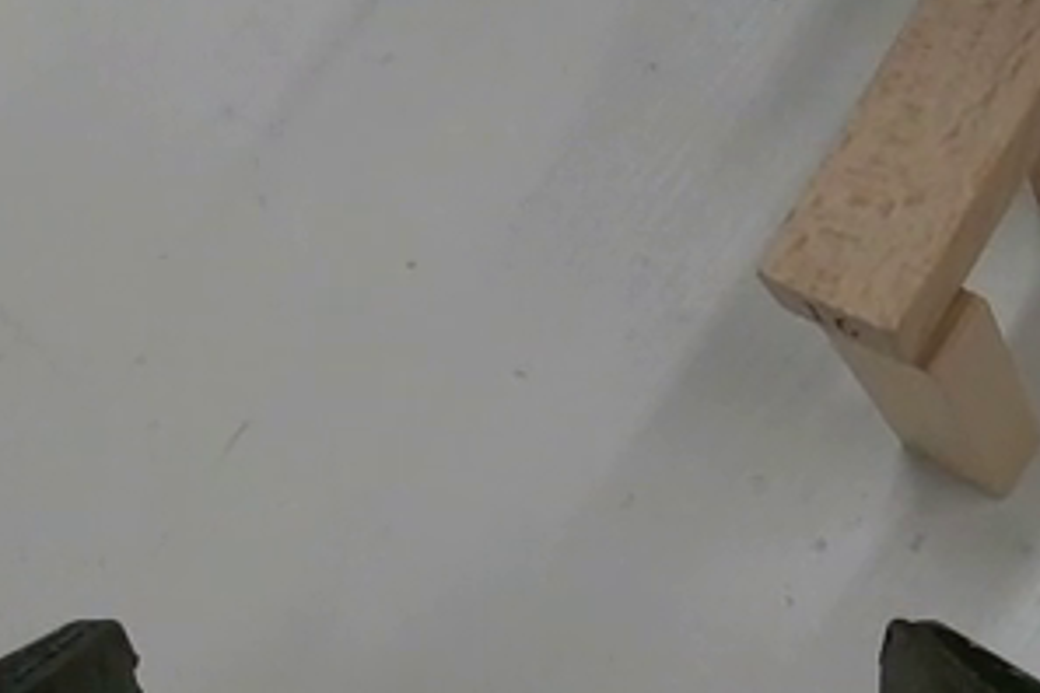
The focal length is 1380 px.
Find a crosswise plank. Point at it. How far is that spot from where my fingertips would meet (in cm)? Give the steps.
Where the fingertips would meet: at (495, 652), depth: about 14.9 cm
Crosswise plank: at (1024, 1), depth: about 19.9 cm
Ahead = object depth - fingertip depth = 19.9 - 14.9 = 5.0 cm
Right of the fingertips: about 7.5 cm
Down from the fingertips: about -8.9 cm
Distance = sqrt(ahead^2 + right^2 + down^2) = sqrt(5.0^2 + 7.5^2 + (-8.9)^2) = 12.7 cm
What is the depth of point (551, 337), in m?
0.324
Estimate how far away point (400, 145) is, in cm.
35.9
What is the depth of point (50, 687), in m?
0.128
